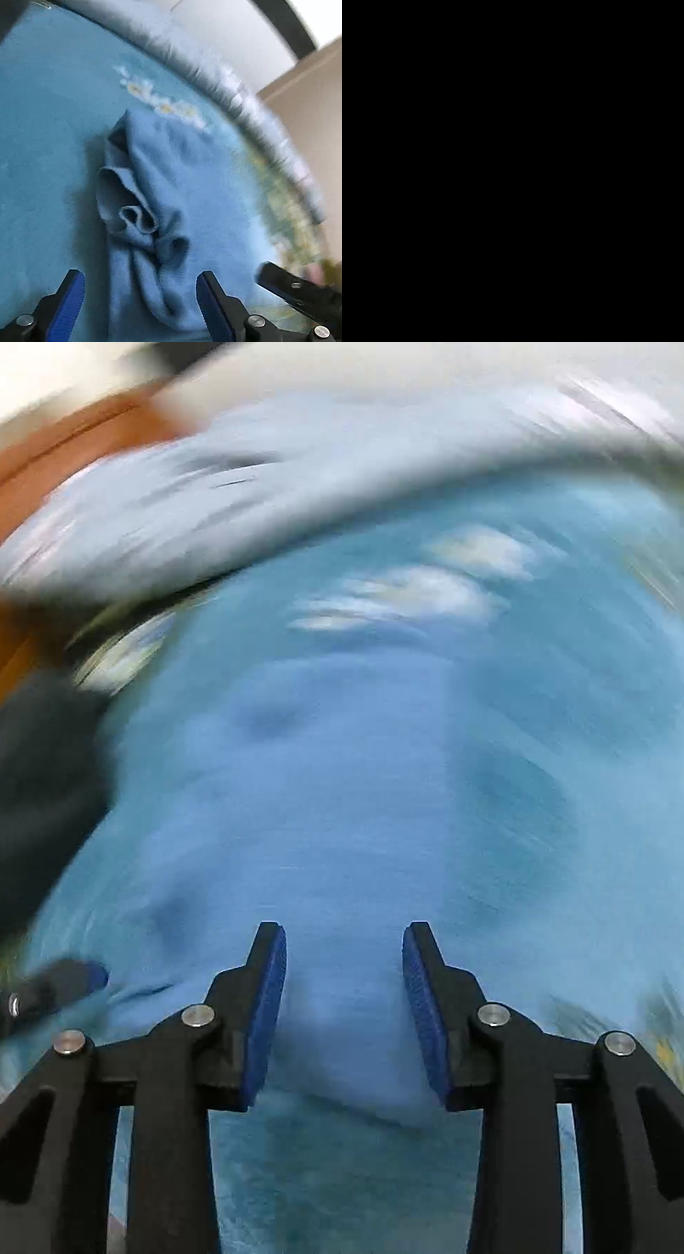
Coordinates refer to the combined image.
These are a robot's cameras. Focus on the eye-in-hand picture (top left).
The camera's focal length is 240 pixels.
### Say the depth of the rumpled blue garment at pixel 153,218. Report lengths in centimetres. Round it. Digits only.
17

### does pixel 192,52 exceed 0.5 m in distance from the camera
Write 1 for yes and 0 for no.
1

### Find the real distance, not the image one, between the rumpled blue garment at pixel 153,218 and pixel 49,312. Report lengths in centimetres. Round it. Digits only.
10

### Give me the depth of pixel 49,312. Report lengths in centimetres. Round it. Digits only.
7

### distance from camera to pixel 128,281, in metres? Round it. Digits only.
0.15

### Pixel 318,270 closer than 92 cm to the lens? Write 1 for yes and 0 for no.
1

